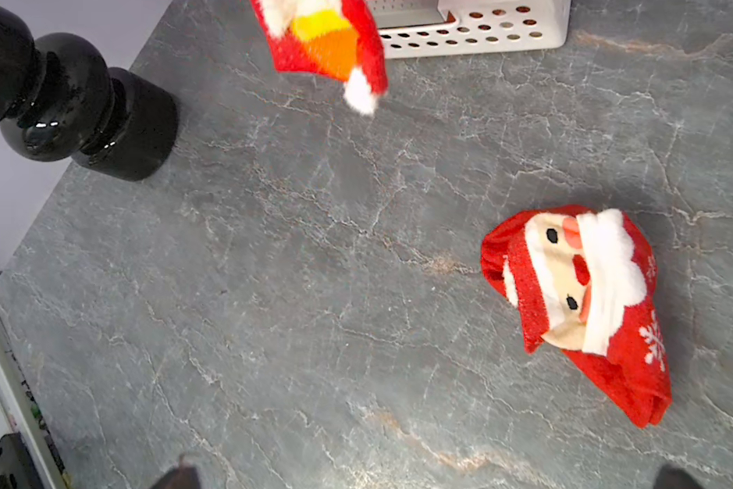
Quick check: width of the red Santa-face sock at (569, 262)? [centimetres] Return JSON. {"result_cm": 7.5}
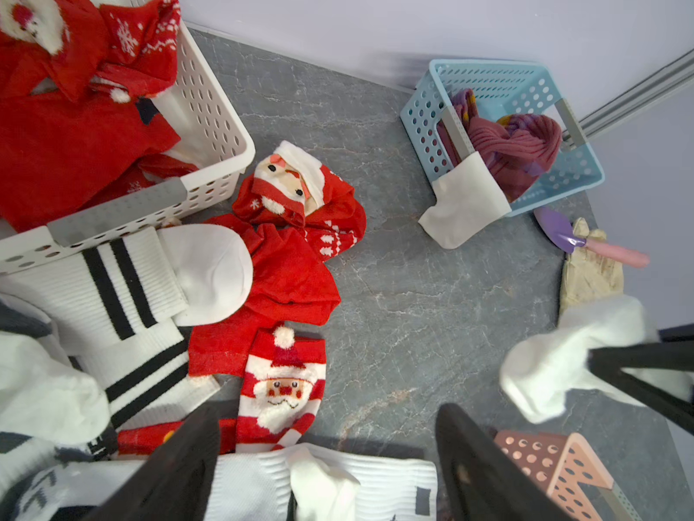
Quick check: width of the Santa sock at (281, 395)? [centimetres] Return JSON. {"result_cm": 7.4}
